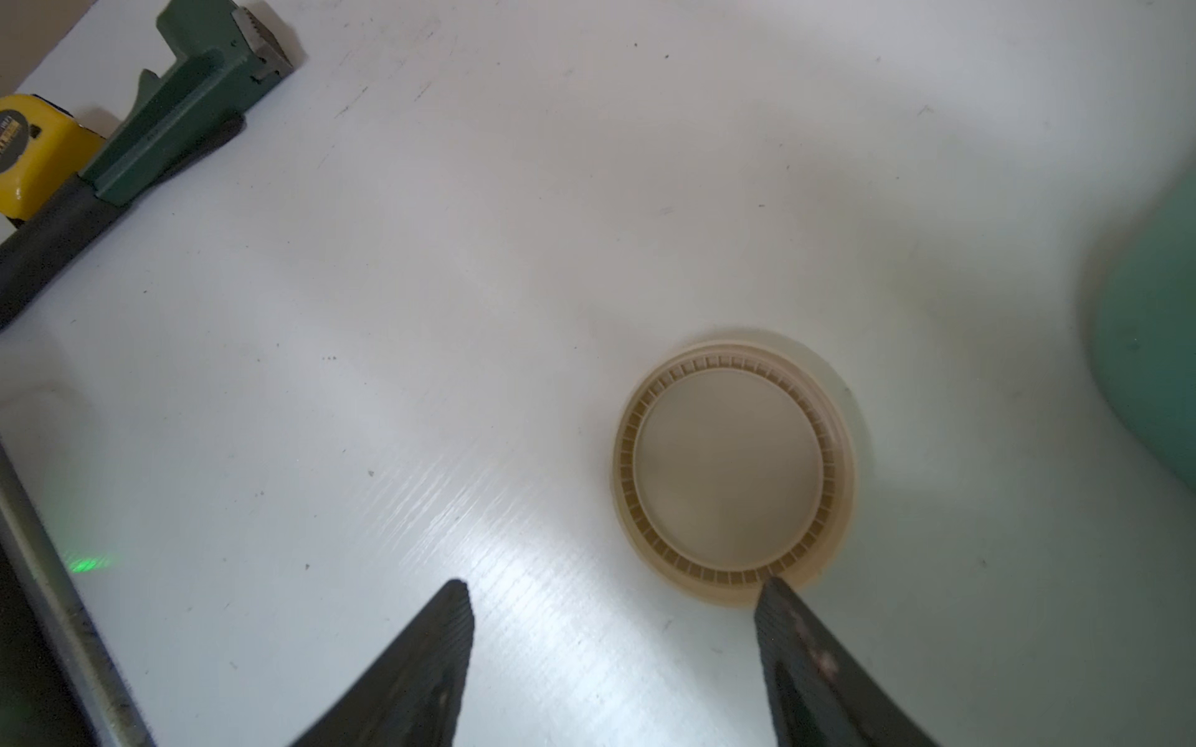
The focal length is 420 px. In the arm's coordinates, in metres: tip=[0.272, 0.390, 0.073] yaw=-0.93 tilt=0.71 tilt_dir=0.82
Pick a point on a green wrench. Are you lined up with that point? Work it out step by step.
Green wrench: at (187, 84)
Where the gripper would land if lowered vertically: (633, 556)
Error right in the image ~ -0.228 m
Error up in the image ~ 0.206 m
Image right, in the arm's axes = (cos(yaw), sin(yaw)) = (cos(-0.93), sin(-0.93)) = (0.598, -0.802)
Image up, in the arm's axes = (-sin(yaw), cos(yaw)) = (0.802, 0.598)
Move = error right * image right + error up * image up = -0.228 * (0.598, -0.802) + 0.206 * (0.802, 0.598) = (0.029, 0.306) m
Goal = tip + move = (0.272, 0.390) + (0.029, 0.306) = (0.301, 0.696) m
Distance to move = sqrt(0.029**2 + 0.306**2) = 0.307 m
Lined up (within 0.02 m)? 0.307 >= 0.02, so no
